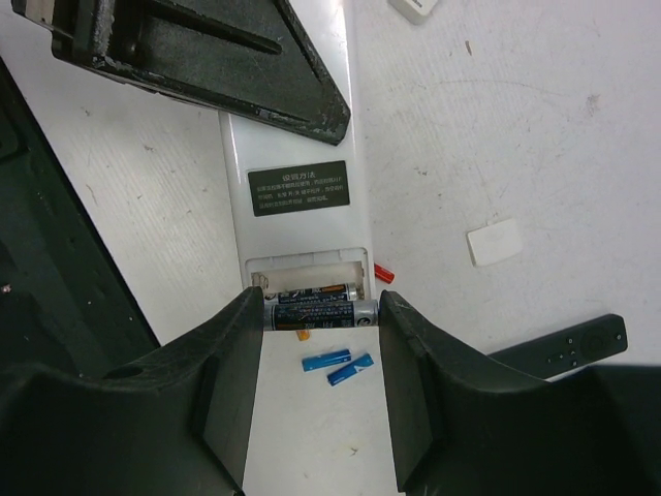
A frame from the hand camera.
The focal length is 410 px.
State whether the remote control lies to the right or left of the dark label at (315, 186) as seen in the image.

right

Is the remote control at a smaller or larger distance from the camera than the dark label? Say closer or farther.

farther

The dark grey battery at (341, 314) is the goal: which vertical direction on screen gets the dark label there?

down

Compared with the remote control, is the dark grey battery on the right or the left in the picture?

left

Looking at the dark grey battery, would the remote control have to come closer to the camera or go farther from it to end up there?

closer

